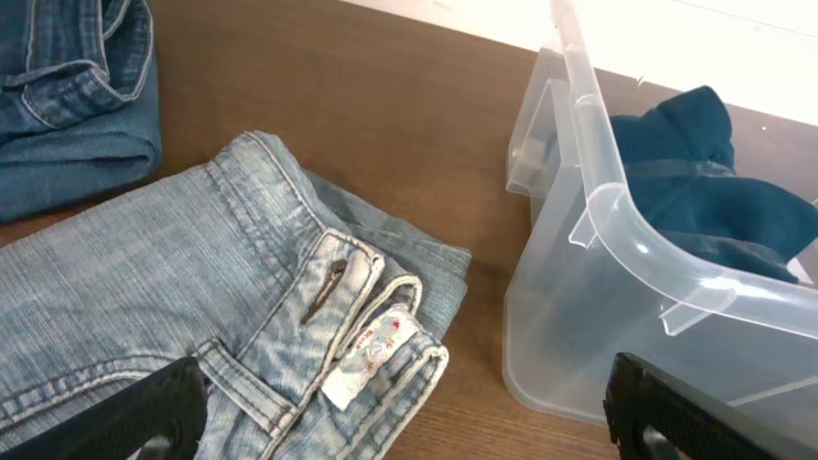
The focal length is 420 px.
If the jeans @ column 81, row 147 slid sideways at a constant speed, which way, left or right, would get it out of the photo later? right
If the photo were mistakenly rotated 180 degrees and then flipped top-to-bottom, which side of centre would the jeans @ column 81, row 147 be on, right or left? right
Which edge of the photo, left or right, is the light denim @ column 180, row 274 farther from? right
